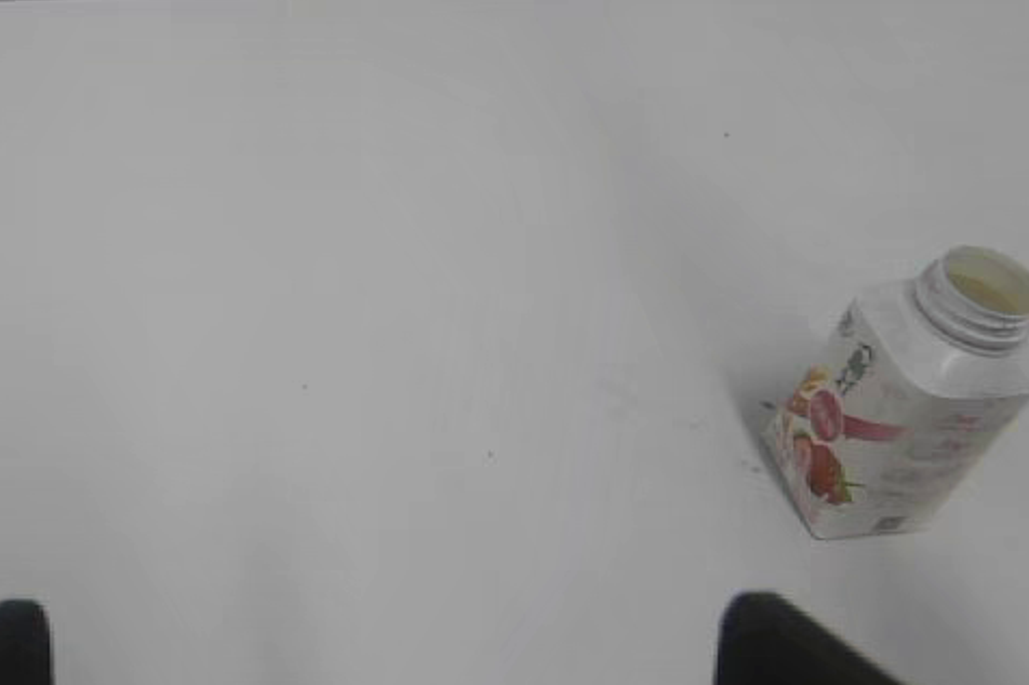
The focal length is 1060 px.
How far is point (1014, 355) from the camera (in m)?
0.330
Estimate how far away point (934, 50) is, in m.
0.641
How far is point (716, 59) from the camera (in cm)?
63.3
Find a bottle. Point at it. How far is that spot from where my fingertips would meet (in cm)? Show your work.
Where the fingertips would meet: pixel (385, 676), depth ≈ 12.0 cm
Bottle: pixel (919, 374), depth ≈ 33.4 cm
Ahead = object depth - fingertip depth = 33.4 - 12.0 = 21.4 cm
Right of the fingertips ≈ 17.1 cm
Down from the fingertips ≈ -3.1 cm
Distance = √(ahead² + right² + down²) = √(21.4² + 17.1² + (-3.1)²) = 27.6 cm
